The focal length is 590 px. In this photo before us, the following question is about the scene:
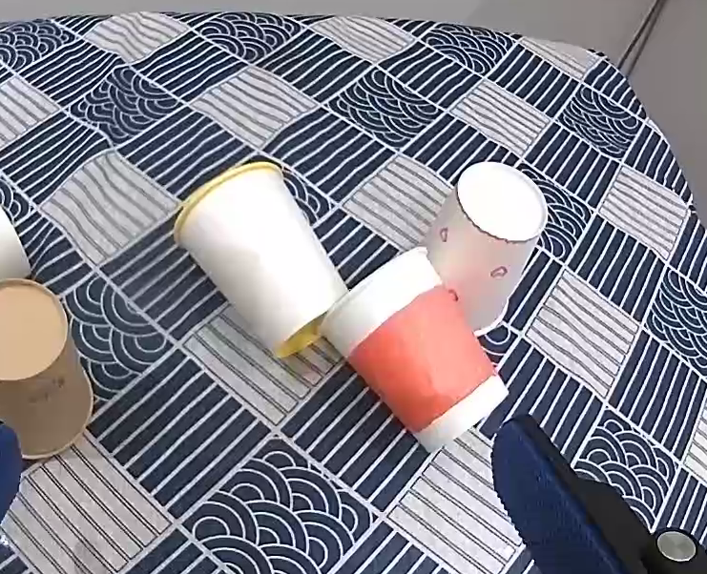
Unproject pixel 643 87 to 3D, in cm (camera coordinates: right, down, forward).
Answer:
(49.3, -31.4, 84.2)

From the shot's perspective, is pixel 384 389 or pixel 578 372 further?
pixel 578 372

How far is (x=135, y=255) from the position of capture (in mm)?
349

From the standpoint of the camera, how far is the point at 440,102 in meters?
0.476

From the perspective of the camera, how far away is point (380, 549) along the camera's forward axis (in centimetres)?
28.3

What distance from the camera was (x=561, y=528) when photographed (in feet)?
0.285

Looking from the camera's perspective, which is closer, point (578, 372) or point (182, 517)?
point (182, 517)

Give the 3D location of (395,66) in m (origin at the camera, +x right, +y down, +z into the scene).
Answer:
(0.041, -0.192, 0.488)

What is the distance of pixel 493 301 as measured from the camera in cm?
33.5

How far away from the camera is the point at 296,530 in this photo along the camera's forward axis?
28.2 cm

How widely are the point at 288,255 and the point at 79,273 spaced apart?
5.51 inches

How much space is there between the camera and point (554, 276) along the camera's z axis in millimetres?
398

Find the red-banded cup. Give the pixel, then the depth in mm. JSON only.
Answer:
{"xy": [416, 363], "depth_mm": 282}

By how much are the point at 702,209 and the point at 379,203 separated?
0.596m

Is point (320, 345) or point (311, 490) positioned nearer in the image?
point (311, 490)

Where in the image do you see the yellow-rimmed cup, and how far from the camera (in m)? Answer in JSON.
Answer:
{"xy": [259, 259], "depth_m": 0.297}

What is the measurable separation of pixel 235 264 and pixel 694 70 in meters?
0.771

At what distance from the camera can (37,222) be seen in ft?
1.140

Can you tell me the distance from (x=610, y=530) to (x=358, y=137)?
391 mm
